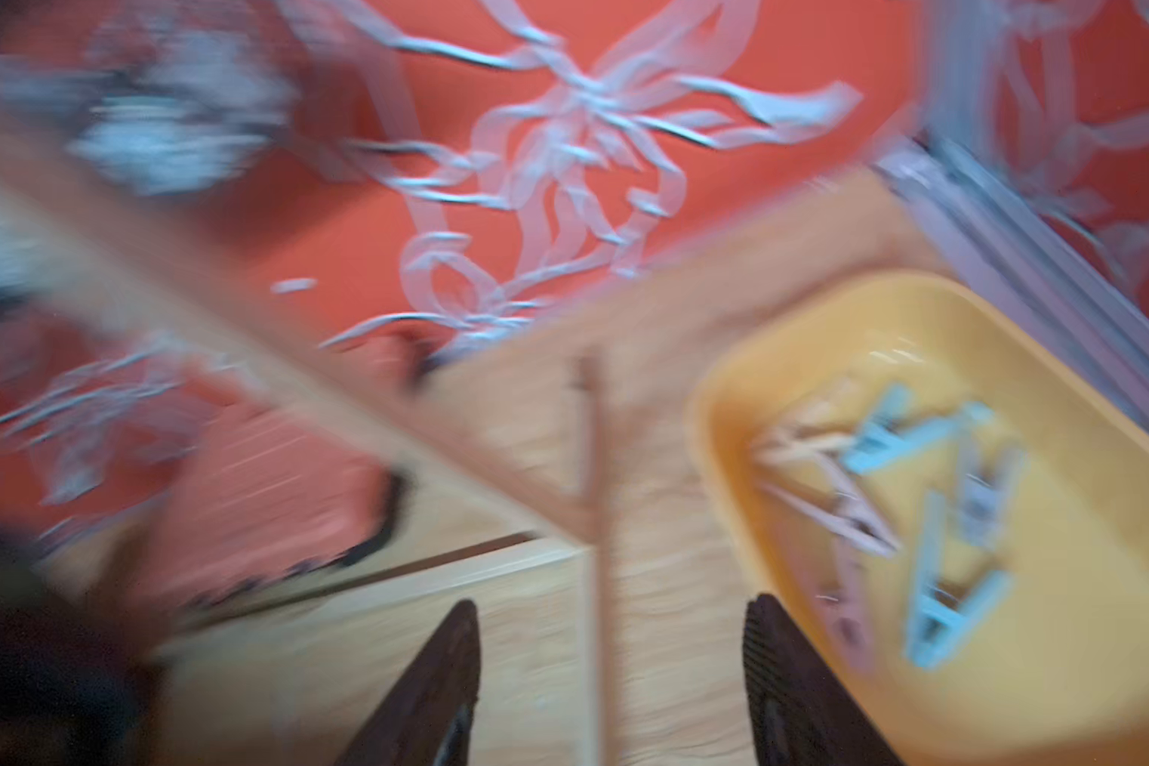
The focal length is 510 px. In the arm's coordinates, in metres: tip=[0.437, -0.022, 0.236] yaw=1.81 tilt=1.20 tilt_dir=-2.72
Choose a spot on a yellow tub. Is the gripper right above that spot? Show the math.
Yellow tub: at (1084, 677)
Spot straight below the gripper: (807, 729)
Error right in the picture ≈ 0.119 m
Error up in the picture ≈ 0.014 m
Picture right, in the arm's axes = (cos(yaw), sin(yaw)) = (cos(1.81), sin(1.81)) = (-0.237, 0.972)
Picture up, in the arm's axes = (-sin(yaw), cos(yaw)) = (-0.972, -0.237)
Move = error right × picture right + error up × picture up = 0.119 × (-0.237, 0.972) + 0.014 × (-0.972, -0.237) = (-0.042, 0.112) m
New position = tip + move = (0.437, -0.022) + (-0.042, 0.112) = (0.395, 0.090) m
Distance to move = √((-0.042)² + 0.112²) = 0.120 m
Lined up (within 0.02 m)? 0.120 ≥ 0.02, so no
